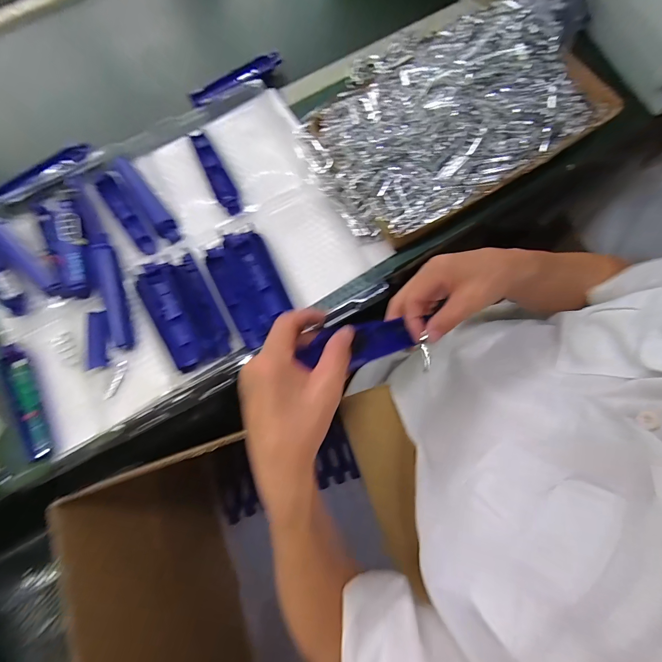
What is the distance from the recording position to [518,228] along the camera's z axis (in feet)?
2.556

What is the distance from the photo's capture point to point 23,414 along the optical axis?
0.442 m

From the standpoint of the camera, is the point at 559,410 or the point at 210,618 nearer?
the point at 559,410

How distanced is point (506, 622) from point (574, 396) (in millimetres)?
185

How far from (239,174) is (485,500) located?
55.8 centimetres

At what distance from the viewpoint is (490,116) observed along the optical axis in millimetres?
473

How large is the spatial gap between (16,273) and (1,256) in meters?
0.043

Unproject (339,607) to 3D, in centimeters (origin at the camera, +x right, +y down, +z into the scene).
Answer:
(0.8, 25.6, 30.3)

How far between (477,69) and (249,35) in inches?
24.87

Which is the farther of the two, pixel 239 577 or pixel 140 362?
pixel 239 577

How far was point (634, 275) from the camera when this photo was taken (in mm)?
392

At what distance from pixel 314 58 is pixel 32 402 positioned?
0.946 meters

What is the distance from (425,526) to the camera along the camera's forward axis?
1.017ft

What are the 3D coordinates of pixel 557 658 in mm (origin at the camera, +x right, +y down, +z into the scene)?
(117, 170, 170)

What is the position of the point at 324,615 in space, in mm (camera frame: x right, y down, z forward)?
(-6, 260, 299)

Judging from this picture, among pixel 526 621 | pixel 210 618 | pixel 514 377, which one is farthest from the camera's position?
pixel 210 618

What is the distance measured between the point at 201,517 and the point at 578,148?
98.0 centimetres

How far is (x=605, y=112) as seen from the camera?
0.474m

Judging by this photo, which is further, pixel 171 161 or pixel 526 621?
pixel 171 161

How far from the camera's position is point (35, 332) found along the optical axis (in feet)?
1.548

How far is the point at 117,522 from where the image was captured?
46.9 centimetres

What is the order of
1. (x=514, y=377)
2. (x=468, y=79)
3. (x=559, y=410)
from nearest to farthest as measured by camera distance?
(x=559, y=410) → (x=514, y=377) → (x=468, y=79)

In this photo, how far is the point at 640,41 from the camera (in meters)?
0.485
